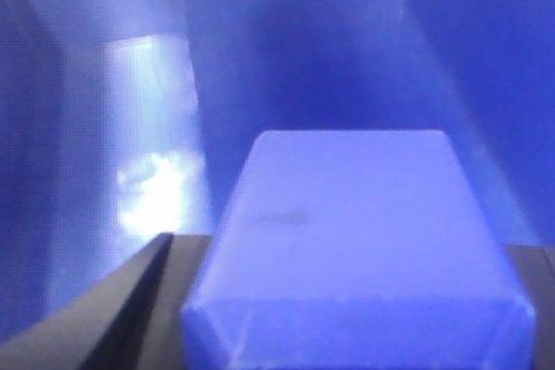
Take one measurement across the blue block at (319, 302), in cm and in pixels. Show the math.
Physical span ≈ 4.2 cm
Endpoints: (187, 302), (528, 302)
Span in pixels = 528 - 187 = 341 px
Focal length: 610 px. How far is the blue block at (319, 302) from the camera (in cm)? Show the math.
Distance = focal length * physical span / span in pixels = 610 * 4.2 / 341 = 7.5 cm
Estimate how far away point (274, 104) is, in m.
0.456
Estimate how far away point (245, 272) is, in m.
0.083
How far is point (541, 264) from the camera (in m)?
0.106
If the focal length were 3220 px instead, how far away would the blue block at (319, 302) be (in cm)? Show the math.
Distance = focal length * physical span / span in pixels = 3220 * 4.2 / 341 = 39.7 cm
